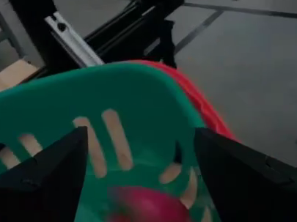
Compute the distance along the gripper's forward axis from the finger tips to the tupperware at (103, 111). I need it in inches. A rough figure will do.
roughly 3 inches
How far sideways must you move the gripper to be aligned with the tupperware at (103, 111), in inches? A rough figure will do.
1 inch to the left
